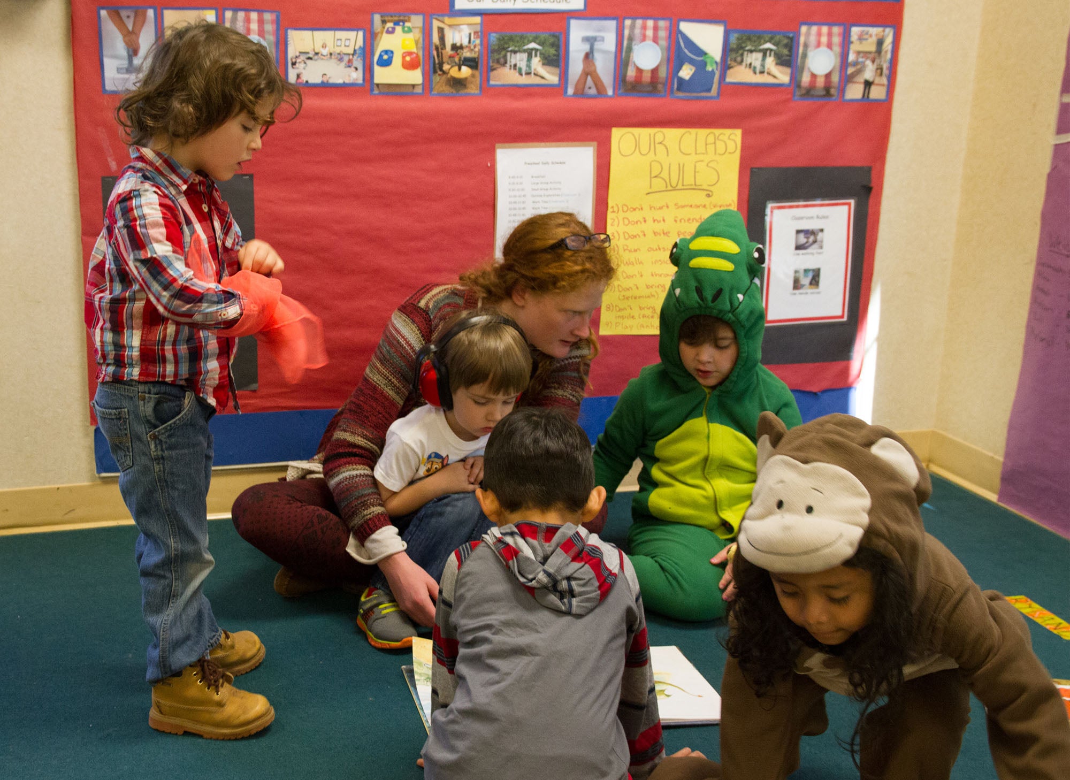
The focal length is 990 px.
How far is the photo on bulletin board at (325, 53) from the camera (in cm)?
234.8
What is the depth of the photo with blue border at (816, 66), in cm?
269.9
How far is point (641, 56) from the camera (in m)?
2.574
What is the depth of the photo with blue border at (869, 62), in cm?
275.0
